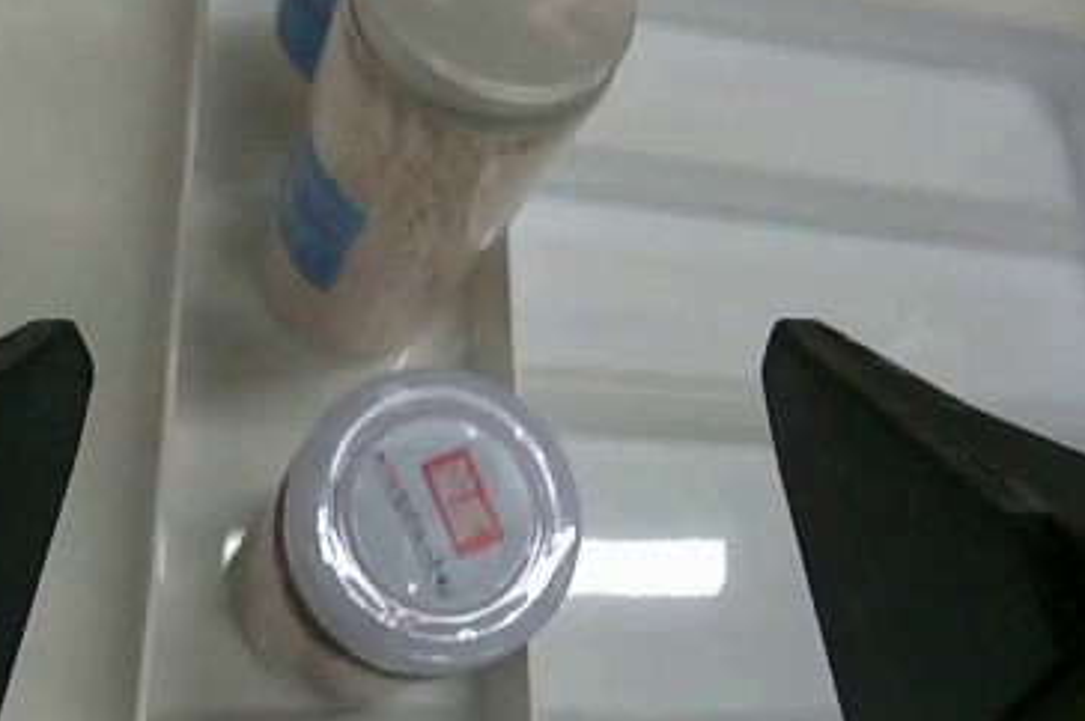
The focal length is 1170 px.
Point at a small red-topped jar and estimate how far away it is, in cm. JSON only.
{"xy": [421, 516], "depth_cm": 23.2}
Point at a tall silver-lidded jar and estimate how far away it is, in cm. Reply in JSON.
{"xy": [436, 87], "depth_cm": 22.0}
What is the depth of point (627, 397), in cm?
35.8
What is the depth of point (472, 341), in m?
0.35
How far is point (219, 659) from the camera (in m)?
0.30
